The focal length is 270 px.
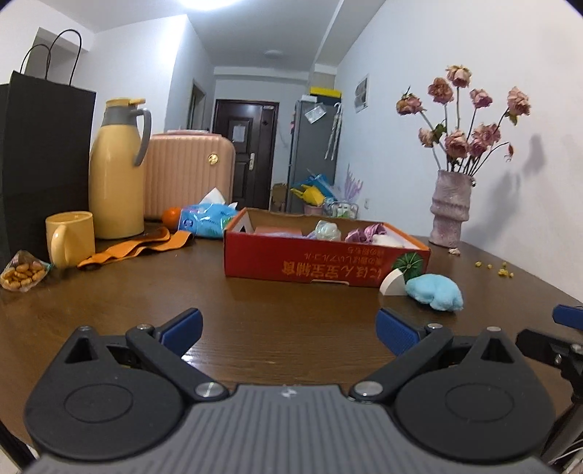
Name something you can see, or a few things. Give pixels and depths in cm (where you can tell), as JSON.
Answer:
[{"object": "light blue plush toy", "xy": [435, 292], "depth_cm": 33.8}, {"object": "black paper bag", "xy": [44, 164]}, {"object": "pink suitcase", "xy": [190, 171], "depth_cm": 64.0}, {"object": "orange cloth", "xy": [139, 248], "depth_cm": 43.5}, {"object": "snack bag", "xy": [22, 274]}, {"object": "yellow mug", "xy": [71, 239], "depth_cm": 32.1}]

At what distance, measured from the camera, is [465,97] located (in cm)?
85.1

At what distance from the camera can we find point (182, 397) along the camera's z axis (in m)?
0.05

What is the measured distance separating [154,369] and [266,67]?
4.89 metres

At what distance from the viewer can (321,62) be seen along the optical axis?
321.0 centimetres

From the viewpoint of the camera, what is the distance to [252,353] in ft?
0.77

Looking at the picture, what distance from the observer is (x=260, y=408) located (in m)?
0.05

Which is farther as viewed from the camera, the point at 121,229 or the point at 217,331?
the point at 121,229

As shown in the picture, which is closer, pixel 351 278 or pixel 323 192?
pixel 351 278

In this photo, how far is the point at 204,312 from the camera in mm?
292

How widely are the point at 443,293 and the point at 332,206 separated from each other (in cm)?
192.4

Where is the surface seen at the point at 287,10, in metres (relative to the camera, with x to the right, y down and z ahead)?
(-0.033, -2.465, 2.091)

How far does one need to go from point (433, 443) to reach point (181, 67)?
3461 millimetres

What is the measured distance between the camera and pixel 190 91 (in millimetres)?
3032

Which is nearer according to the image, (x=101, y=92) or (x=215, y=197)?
(x=215, y=197)

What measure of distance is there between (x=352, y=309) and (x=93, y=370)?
1.037 ft

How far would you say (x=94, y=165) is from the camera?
1.444 feet

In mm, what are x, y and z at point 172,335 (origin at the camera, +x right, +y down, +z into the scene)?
(-50, 39, 103)
